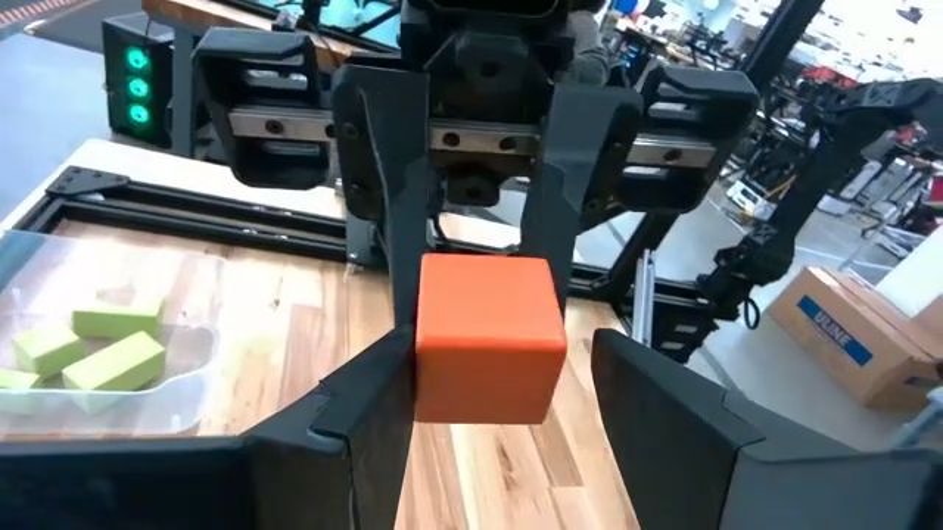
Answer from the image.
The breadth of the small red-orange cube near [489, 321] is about 3.2 centimeters.
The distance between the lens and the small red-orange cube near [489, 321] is 10.6 centimeters.
